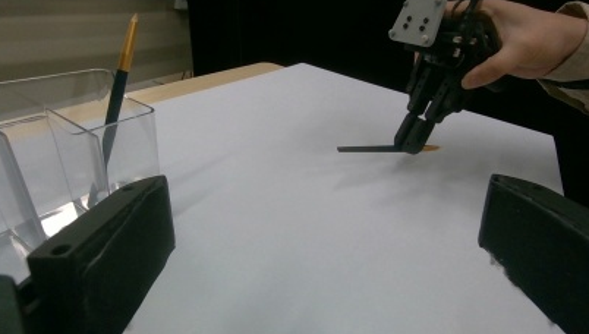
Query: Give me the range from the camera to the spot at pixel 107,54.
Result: 149.2 centimeters
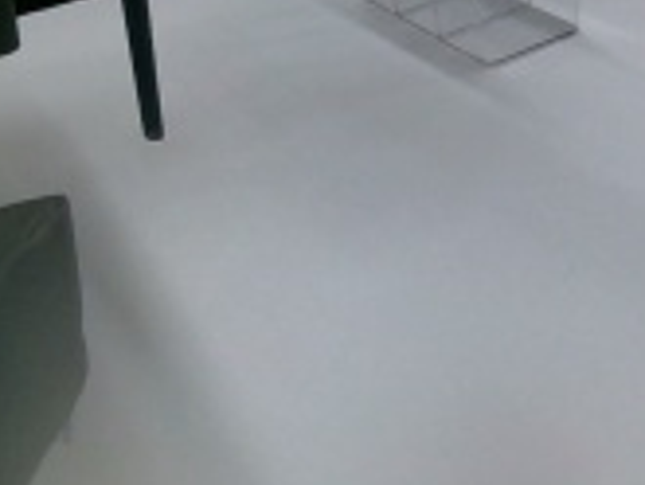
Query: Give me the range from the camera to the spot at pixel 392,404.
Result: 24.7 centimeters
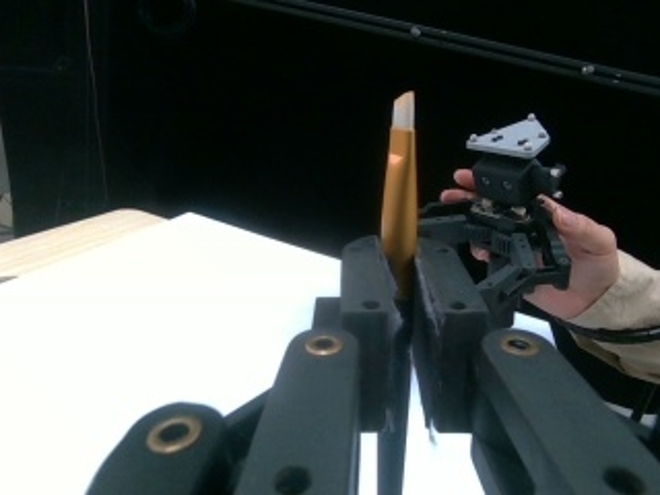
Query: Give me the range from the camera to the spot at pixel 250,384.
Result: 33.9 centimeters
